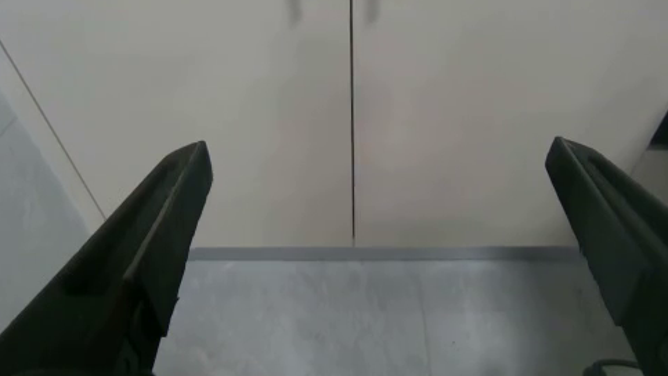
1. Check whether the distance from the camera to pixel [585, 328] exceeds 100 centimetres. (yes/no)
no
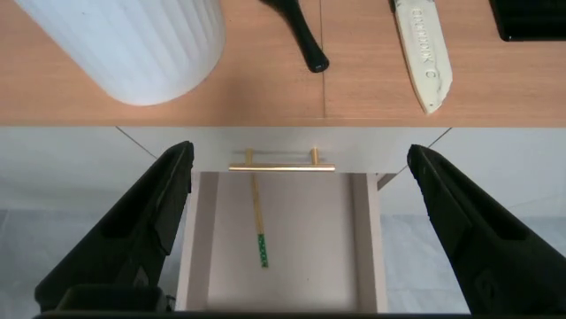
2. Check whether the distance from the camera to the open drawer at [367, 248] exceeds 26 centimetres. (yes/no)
yes
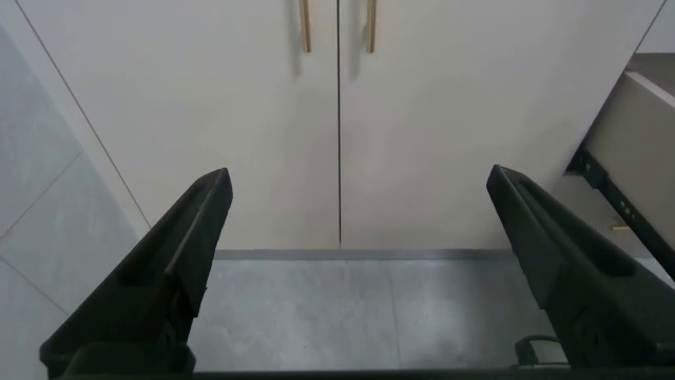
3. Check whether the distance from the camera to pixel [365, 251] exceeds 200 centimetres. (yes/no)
no
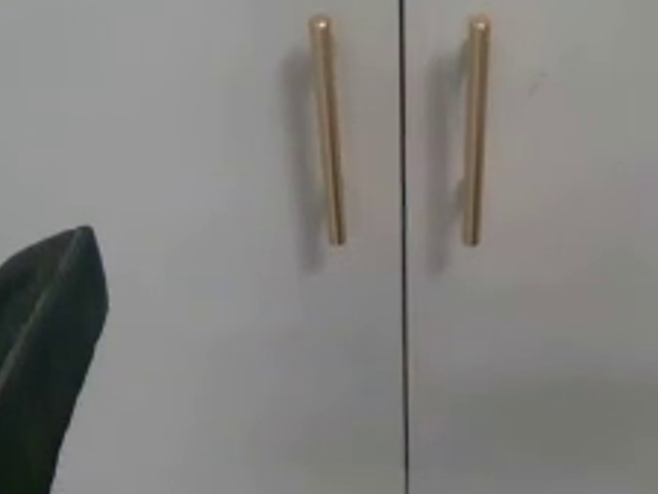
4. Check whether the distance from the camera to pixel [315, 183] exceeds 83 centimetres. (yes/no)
no
